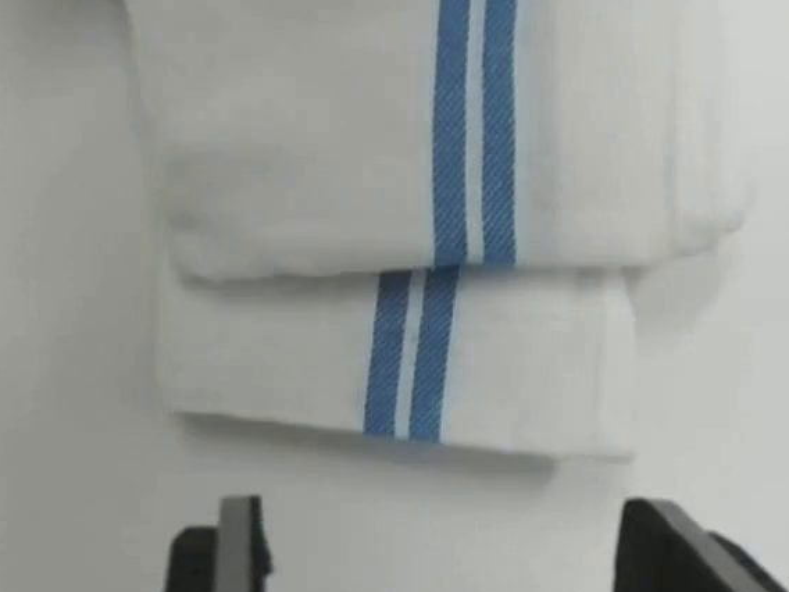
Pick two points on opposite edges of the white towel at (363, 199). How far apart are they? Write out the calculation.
True size ≈ 18.0 cm
Edges: (156, 199), (743, 199)
Size in pixels = 743 - 156 = 587 px
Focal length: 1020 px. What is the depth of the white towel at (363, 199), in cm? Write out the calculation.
Depth = focal length · true size / size in pixels = 1020 · 18.0 / 587 = 31.3 cm
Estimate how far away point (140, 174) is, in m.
0.345
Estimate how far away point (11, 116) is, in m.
0.336
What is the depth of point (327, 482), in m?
0.381
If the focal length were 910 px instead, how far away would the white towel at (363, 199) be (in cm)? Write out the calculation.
Depth = focal length · true size / size in pixels = 910 · 18.0 / 587 = 27.9 cm
